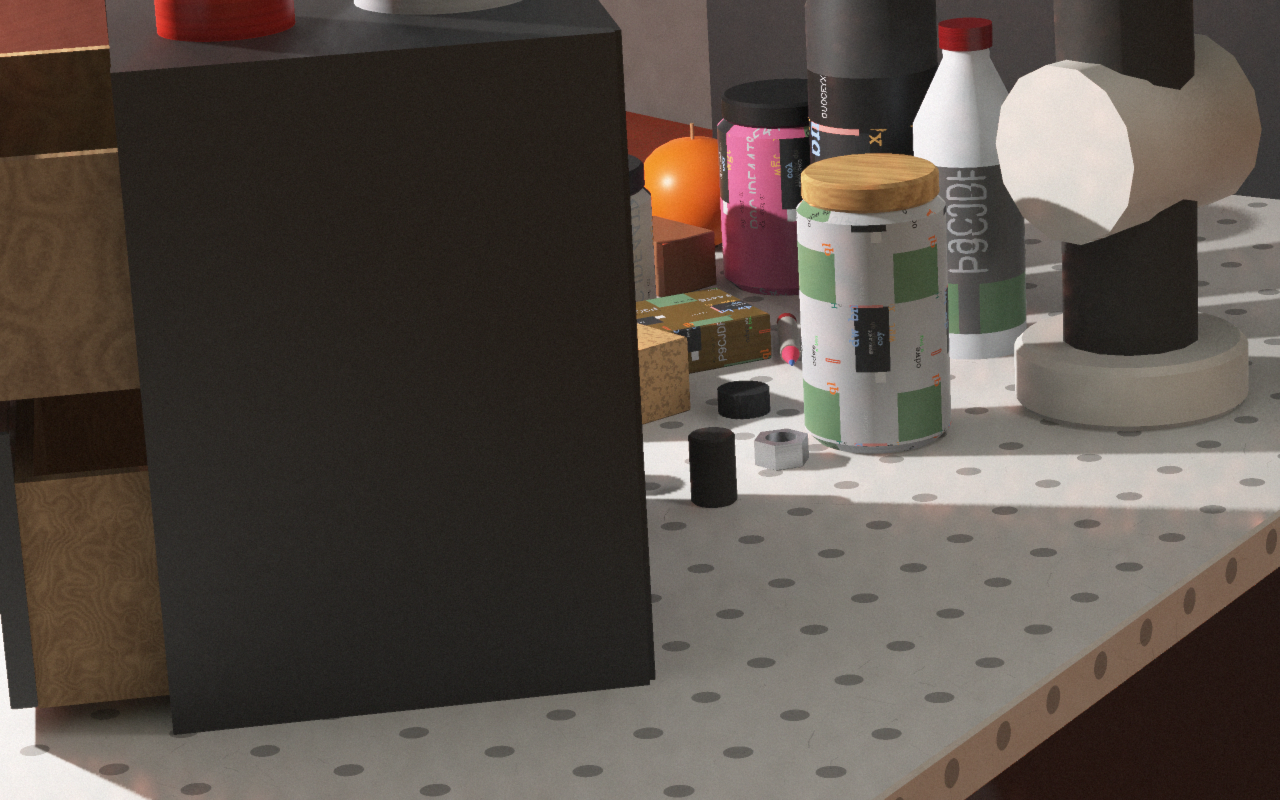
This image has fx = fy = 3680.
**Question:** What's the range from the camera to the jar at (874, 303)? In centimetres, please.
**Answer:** The jar at (874, 303) sits about 190 cm away.

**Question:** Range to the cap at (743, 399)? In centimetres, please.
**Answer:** 199 cm.

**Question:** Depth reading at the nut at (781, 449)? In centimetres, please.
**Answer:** 191 cm.

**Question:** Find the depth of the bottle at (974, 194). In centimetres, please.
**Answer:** About 205 cm from the camera.

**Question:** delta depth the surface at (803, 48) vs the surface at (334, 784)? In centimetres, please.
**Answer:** It's 101 cm farther away.

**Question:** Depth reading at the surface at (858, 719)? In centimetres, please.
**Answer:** 159 cm from the camera.

